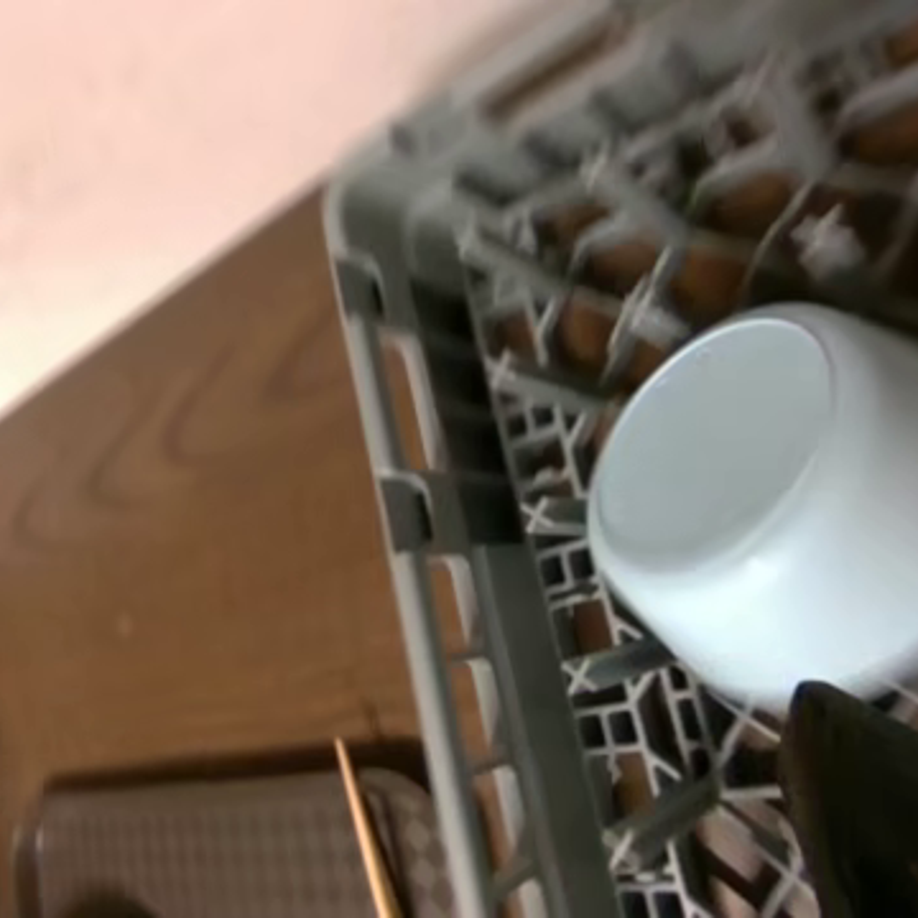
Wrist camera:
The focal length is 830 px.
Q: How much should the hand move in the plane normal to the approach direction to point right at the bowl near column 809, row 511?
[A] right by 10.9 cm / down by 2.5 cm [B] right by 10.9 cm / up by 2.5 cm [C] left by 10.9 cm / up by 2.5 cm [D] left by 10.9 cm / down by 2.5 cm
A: [A]
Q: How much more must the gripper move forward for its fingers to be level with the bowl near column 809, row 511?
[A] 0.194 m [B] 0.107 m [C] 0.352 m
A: [B]
